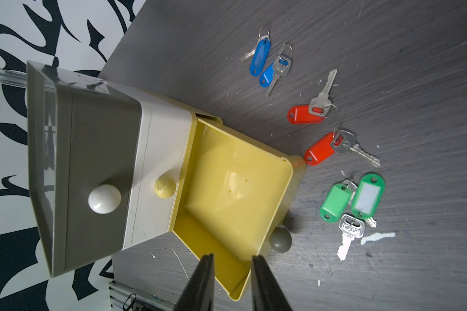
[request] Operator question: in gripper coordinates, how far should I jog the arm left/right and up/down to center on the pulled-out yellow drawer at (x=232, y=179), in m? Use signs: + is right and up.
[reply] (-0.010, -0.083)
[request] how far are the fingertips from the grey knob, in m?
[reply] 0.151
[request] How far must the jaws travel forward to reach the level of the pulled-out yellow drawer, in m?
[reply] 0.208
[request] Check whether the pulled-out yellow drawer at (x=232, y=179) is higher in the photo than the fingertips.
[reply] yes
